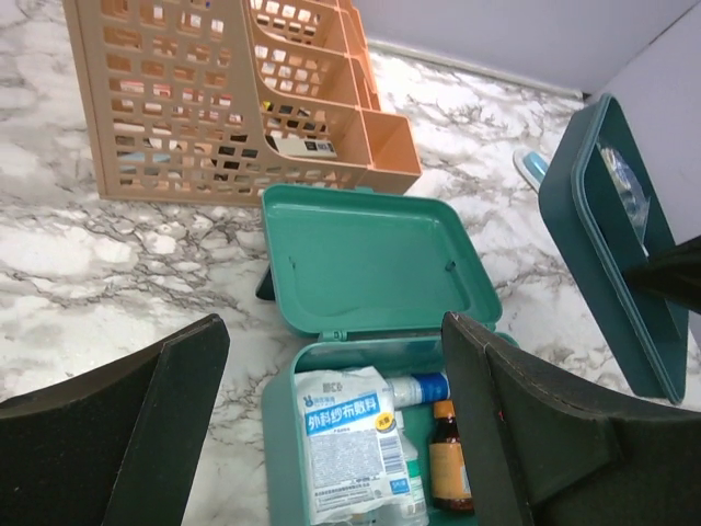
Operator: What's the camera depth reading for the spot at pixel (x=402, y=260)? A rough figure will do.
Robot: 17 inches.
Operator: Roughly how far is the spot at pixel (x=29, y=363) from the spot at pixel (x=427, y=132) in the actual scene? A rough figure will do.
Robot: 22 inches.
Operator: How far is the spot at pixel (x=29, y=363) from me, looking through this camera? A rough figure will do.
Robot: 13 inches.
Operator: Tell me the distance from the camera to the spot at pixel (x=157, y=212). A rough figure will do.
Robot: 17 inches.
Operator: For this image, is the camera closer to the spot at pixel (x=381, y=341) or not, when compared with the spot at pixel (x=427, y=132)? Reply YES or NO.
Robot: YES.
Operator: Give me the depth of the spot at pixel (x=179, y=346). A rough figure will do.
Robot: 4 inches.
